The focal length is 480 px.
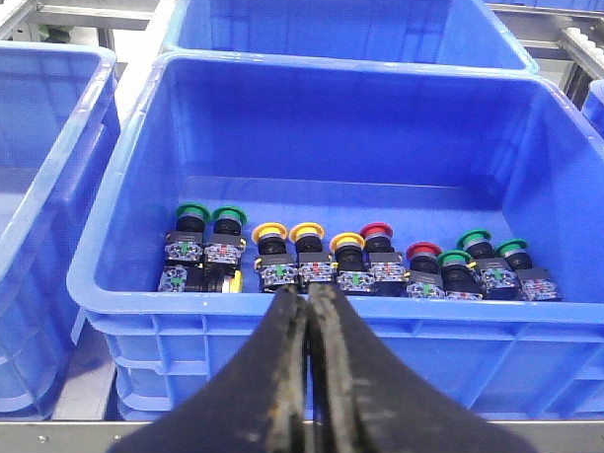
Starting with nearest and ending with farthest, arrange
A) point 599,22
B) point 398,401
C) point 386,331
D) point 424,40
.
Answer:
point 398,401, point 386,331, point 424,40, point 599,22

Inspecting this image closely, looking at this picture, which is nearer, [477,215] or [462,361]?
[462,361]

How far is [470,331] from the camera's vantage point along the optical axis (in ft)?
1.03

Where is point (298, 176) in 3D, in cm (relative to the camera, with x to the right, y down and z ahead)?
(-0.4, -6.4, 60.9)

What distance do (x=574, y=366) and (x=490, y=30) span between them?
0.47m

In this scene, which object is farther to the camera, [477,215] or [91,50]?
[477,215]

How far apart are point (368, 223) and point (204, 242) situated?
0.19 metres

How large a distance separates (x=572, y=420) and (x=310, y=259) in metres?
0.26

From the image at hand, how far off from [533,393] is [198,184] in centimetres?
41.3

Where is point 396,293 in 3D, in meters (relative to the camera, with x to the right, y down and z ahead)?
(0.096, 0.068, 0.495)

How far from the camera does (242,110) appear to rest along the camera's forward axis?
1.768 feet

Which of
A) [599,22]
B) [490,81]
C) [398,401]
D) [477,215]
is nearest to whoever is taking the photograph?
[398,401]

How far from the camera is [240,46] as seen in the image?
81.1 centimetres

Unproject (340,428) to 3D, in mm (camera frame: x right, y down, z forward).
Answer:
(5, 28, 69)

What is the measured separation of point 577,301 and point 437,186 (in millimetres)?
225

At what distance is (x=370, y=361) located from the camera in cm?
8.0

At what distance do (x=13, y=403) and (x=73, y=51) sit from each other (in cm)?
33.0

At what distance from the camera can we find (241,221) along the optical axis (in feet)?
1.73

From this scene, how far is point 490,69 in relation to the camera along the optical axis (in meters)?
0.54

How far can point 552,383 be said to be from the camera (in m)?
0.37

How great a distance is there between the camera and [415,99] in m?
0.54

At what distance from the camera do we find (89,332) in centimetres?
42.7

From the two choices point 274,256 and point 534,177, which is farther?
point 534,177
